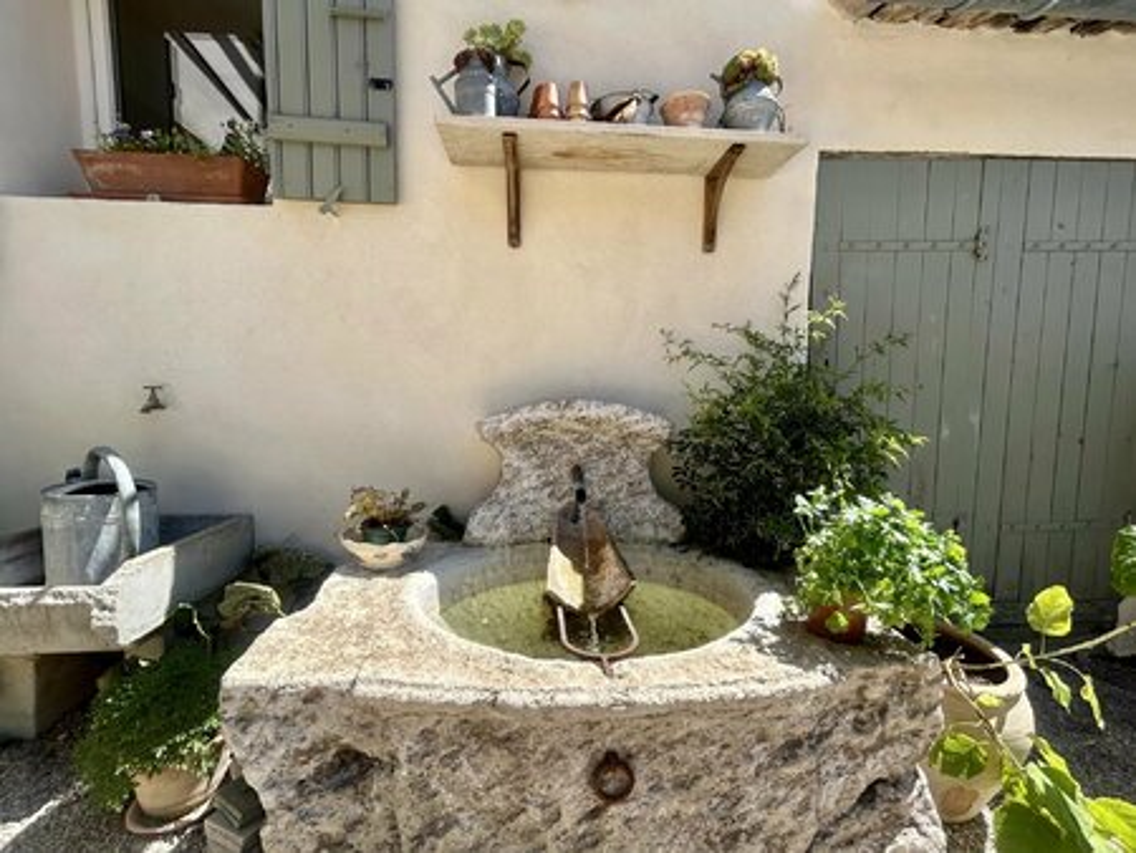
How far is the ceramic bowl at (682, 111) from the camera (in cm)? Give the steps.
Edges: (659, 108), (710, 108)
True span ≈ 17.1 cm
Span in the image = 710 - 659 = 51 px
Focal length ≈ 670 px
Distance = focal length * true span / span in the image = 670 * 17.1 / 51 = 224.6 cm
